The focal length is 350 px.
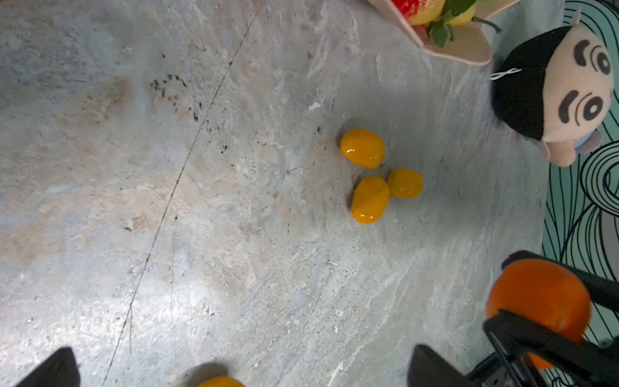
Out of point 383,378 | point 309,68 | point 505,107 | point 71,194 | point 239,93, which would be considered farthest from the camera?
point 505,107

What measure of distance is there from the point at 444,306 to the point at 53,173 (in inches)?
16.05

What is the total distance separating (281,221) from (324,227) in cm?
4.4

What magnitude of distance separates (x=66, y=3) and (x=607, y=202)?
0.770 m

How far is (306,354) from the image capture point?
0.277 m

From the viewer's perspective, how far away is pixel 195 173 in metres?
0.189

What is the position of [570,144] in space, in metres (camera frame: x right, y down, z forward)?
(0.287, -0.056, 0.453)

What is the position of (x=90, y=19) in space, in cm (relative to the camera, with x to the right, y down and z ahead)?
(-10.1, -7.6, 13.9)

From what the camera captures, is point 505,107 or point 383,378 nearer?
point 383,378

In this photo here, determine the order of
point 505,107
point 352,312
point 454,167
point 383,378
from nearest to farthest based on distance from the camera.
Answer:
1. point 352,312
2. point 383,378
3. point 454,167
4. point 505,107

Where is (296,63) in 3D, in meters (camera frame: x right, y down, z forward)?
(-0.010, -0.083, 0.232)

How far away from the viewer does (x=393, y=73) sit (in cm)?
31.0

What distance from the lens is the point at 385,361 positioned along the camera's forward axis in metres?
0.356

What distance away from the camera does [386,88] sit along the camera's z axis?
0.306 metres

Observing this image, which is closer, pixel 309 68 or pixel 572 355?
pixel 572 355

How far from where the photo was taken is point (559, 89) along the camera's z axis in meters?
0.400

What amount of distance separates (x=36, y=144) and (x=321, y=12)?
19.5cm

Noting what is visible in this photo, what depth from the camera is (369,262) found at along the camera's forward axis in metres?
0.319

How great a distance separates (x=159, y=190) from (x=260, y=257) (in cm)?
8.4

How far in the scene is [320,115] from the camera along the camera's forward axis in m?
0.254

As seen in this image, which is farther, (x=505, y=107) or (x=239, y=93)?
(x=505, y=107)

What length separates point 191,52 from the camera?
0.177 m

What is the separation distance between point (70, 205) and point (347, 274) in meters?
0.216
